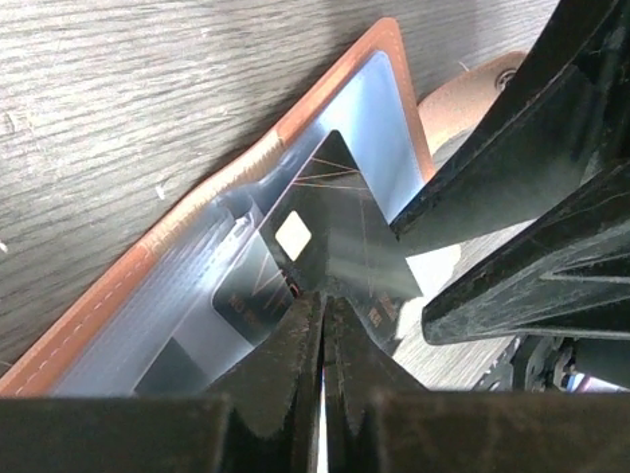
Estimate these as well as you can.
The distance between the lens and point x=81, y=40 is 11cm.
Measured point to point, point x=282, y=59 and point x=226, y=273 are 6cm apart.
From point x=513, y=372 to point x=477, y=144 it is 25cm.
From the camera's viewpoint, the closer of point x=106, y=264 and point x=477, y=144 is point x=106, y=264.
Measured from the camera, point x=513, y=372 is 37cm away.
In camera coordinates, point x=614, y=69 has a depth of 15cm.
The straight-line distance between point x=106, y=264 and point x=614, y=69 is 13cm.
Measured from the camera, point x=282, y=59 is 15cm away.
